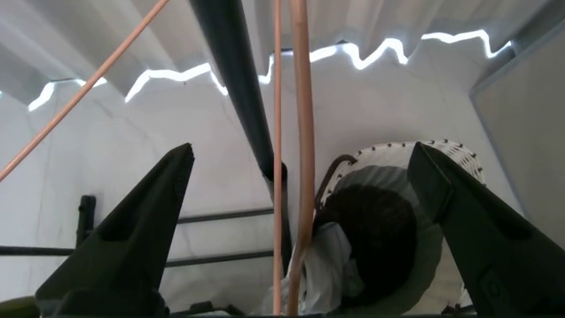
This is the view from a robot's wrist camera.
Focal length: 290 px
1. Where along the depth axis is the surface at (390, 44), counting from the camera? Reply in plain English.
It's roughly 1.162 metres from the lens.
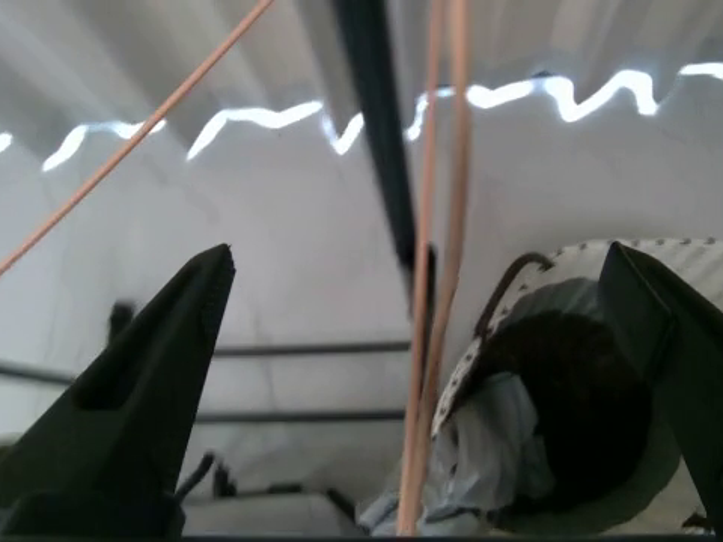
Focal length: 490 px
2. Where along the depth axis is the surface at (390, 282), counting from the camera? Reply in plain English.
It's roughly 1.105 metres from the lens.
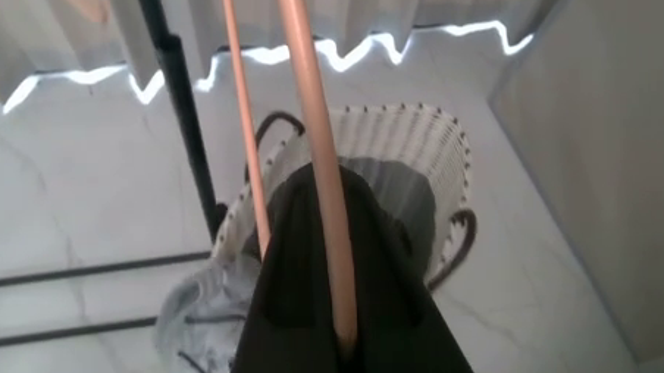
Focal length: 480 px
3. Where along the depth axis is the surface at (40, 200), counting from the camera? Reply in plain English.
It's roughly 1.143 metres from the lens.
